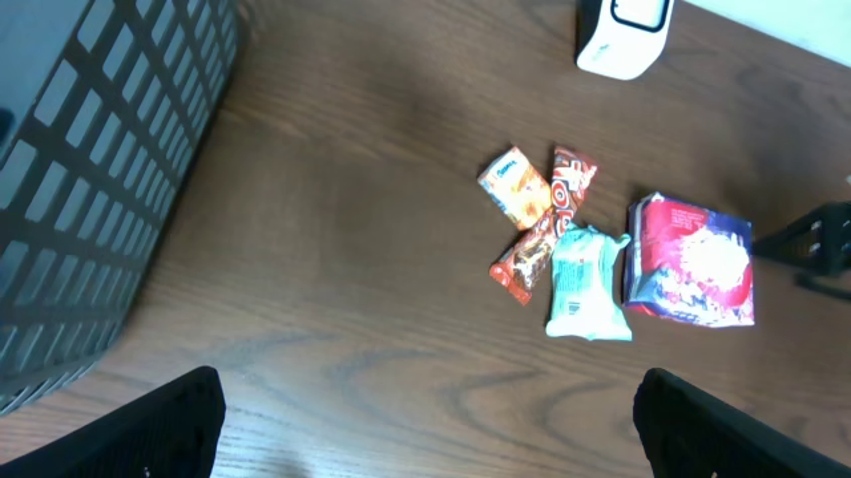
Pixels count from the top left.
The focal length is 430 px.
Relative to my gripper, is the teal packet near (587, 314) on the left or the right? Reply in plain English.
Measured against the claw, the teal packet near (587, 314) lies right.
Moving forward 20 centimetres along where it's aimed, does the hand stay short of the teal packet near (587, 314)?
yes
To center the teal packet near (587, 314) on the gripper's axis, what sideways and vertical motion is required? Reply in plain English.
The in-plane displacement from the gripper axis to the teal packet near (587, 314) amounts to 15.9 centimetres to the right and 18.5 centimetres down.
